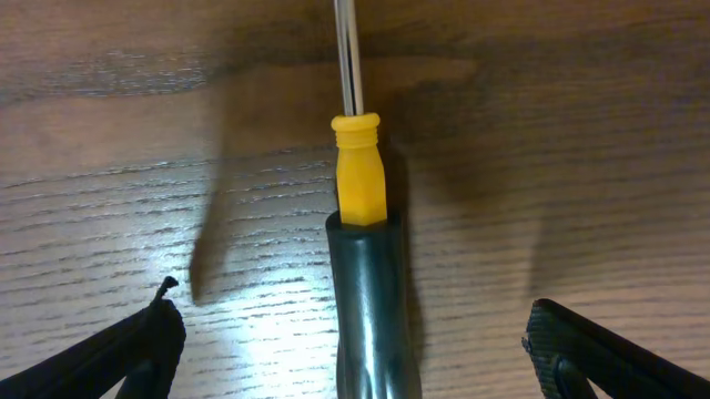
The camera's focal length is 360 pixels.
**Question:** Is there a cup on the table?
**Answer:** no

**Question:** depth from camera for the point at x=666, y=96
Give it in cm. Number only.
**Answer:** 8.4

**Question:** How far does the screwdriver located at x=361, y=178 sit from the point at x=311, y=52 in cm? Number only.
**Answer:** 3.1

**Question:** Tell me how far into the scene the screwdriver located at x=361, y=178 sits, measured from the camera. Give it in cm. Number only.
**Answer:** 7.9

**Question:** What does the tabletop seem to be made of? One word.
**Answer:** wood

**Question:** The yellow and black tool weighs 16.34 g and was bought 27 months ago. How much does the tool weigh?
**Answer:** 16.34 g

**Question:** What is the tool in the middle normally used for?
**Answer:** turning screws

